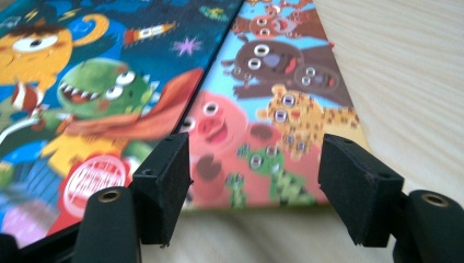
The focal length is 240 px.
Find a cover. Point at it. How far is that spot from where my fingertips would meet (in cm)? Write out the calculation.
Where the fingertips would meet: at (250, 145), depth ≈ 11.2 cm
Cover: at (273, 101), depth ≈ 15.4 cm
Forward = object depth - fingertip depth = 15.4 - 11.2 = 4.2 cm
Right of the fingertips ≈ 1.8 cm
Down from the fingertips ≈ -2.6 cm
Distance = √(forward² + right² + down²) = √(4.2² + 1.8² + (-2.6)²) = 5.3 cm
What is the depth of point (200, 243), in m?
0.14
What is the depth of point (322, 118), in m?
0.14
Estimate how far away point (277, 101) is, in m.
0.15
